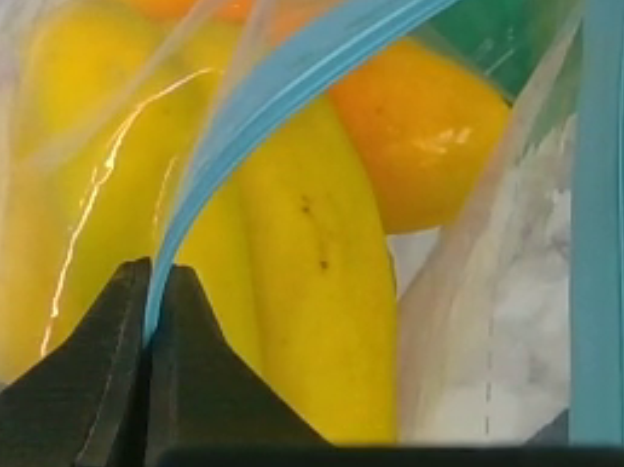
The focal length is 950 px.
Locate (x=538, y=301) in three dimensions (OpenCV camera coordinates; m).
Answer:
(0.088, 0.026, 0.390)

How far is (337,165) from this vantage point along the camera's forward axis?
0.190 metres

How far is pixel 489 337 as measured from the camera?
385mm

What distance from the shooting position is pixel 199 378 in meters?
0.097

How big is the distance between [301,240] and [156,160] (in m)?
0.033

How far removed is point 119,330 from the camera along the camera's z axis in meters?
0.111

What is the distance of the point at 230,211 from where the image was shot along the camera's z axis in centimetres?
17.5

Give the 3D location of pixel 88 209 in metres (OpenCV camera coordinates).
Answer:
(-0.041, -0.004, 0.169)

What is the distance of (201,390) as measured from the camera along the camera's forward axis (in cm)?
9.3

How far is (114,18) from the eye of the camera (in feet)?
0.601

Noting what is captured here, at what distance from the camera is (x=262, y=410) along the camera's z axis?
0.089 m

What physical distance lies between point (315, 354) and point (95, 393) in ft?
0.309

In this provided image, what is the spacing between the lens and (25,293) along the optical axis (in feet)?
0.581

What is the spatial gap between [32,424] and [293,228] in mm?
104

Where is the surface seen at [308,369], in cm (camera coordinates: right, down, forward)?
(-0.1, 2.5, 18.3)

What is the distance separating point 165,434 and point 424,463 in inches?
2.02

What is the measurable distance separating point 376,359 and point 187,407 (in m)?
0.104
